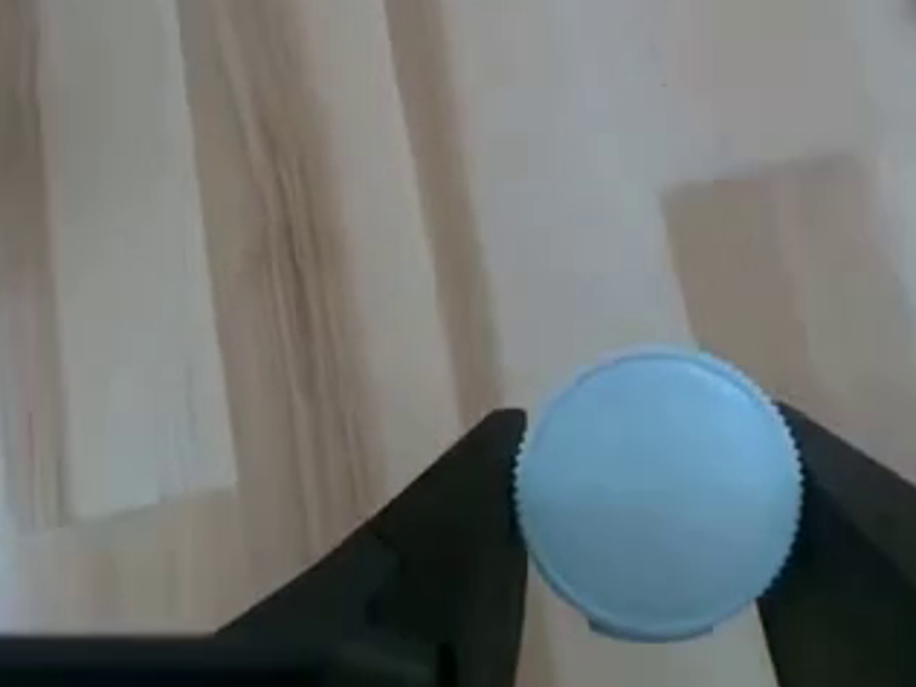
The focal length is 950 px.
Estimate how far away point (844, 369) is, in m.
0.166
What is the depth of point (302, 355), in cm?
18.2
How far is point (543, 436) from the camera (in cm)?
8.7
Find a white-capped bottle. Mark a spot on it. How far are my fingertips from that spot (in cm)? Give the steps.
Where the fingertips would meet: at (637, 445), depth ≈ 10.9 cm
White-capped bottle: at (659, 497), depth ≈ 8.5 cm
Ahead = object depth - fingertip depth = 8.5 - 10.9 = -2.4 cm
Right of the fingertips ≈ 0.0 cm
Down from the fingertips ≈ 0.1 cm
Distance = √(ahead² + right² + down²) = √((-2.4)² + 0.0² + 0.1²) = 2.4 cm
